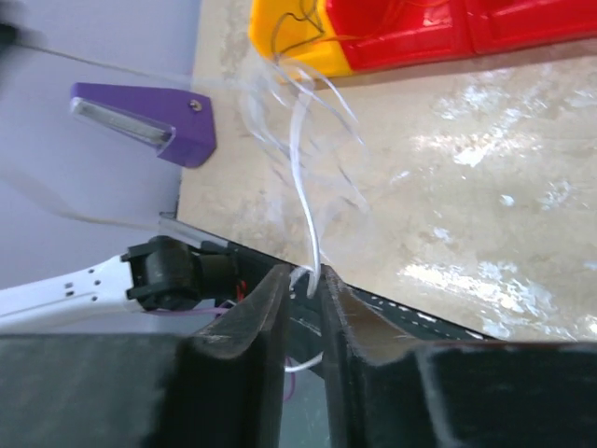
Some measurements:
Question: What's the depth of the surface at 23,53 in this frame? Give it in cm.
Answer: 56.5

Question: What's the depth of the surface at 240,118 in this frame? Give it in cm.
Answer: 55.9

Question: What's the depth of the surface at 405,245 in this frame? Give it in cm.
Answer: 34.8

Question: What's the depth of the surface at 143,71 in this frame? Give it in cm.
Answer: 68.1

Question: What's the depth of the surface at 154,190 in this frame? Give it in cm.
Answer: 73.5

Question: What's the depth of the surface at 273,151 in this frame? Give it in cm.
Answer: 49.8

